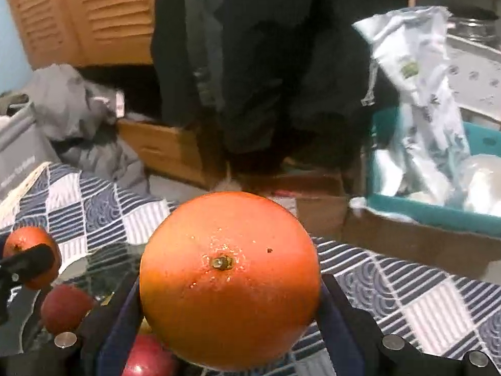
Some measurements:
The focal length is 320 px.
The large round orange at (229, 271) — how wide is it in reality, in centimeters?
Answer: About 6.2cm.
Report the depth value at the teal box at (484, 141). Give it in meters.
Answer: The depth is 0.531m.
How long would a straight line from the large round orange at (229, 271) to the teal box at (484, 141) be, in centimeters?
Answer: roughly 74.2cm
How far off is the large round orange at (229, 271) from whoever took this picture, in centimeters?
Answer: Close to 9.5cm.
